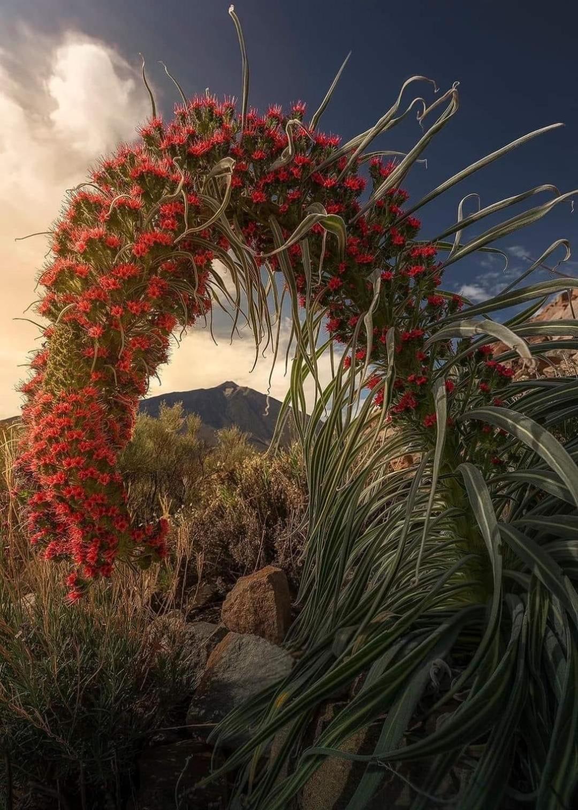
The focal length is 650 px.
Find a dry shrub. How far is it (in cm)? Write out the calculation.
Pixel: (250, 518)
Edges: (203, 574), (302, 460)
Size in pixels = sqrt((302 - 203)^2 + (574 - 460)^2) = 151 px
Physical size: about 72.7 cm
Distance from the camera = focal length * physical size / size in pixels = 650 * 72.7 / 151 = 312.9 cm
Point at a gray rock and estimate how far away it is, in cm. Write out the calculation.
Pixel: (235, 675)
Edges: (187, 717), (274, 644)
Size in pixels = sqrt((274 - 187)^2 + (717 - 644)^2) = 114 px
Physical size: about 33.7 cm
Distance from the camera = focal length * physical size / size in pixels = 650 * 33.7 / 114 = 192.1 cm
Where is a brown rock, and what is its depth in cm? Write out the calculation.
Pixel: (259, 605)
Edges: (242, 632), (281, 570)
Size in pixels = sqrt((281 - 242)^2 + (632 - 570)^2) = 73 px
Physical size: about 25.4 cm
Distance from the camera = focal length * physical size / size in pixels = 650 * 25.4 / 73 = 226.2 cm
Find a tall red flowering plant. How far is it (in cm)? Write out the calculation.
Pixel: (175, 286)
Edges: (22, 493), (398, 99)
Size in pixels = sqrt((398 - 22)^2 + (493 - 99)^2) = 545 px
Physical size: about 144.8 cm
Distance from the camera = focal length * physical size / size in pixels = 650 * 144.8 / 545 = 172.7 cm
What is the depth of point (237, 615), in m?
2.250
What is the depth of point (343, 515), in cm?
175.7
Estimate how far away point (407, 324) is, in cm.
166.5
